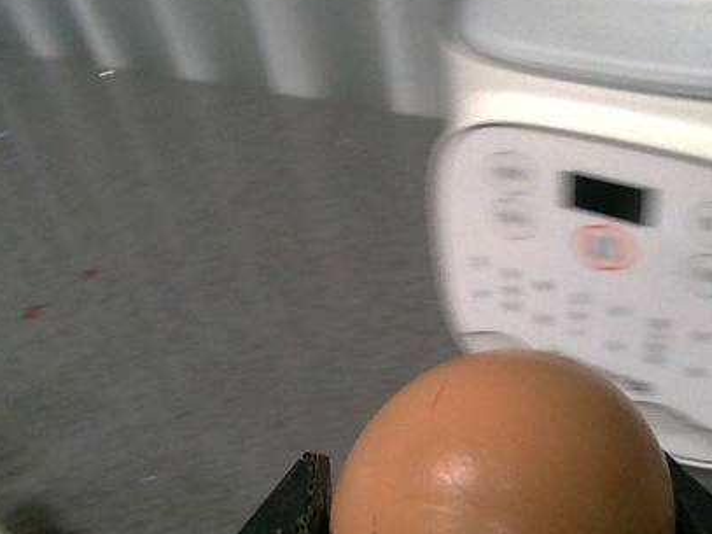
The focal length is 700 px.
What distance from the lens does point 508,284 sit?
10.82 inches

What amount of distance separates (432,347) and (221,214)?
0.756 ft

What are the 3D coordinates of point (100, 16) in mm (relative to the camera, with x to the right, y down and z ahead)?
(-284, -278, 820)

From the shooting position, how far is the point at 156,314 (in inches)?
17.53

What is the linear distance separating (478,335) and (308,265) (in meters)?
0.18

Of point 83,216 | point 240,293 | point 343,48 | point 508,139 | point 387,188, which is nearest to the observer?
point 508,139

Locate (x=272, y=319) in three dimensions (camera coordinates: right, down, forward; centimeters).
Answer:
(-4.9, 3.2, 41.9)

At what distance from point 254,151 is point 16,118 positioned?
0.34m

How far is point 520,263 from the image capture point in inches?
10.39

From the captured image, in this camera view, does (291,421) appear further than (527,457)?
Yes

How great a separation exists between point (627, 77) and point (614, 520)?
168 mm

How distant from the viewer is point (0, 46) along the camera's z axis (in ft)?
3.37

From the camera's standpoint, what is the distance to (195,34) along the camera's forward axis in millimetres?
737

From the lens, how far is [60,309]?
46.9 centimetres

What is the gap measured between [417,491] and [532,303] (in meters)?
0.21

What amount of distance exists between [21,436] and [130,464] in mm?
73

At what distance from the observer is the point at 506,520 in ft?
0.23

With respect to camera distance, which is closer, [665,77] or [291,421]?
[665,77]

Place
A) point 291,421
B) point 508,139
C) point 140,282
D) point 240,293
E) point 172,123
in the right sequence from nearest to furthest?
1. point 508,139
2. point 291,421
3. point 240,293
4. point 140,282
5. point 172,123

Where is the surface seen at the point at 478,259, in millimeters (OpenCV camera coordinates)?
(50, -3, 281)

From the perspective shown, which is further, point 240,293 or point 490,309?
point 240,293

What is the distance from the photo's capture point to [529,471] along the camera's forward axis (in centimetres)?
7.1

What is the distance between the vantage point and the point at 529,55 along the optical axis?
0.23 m
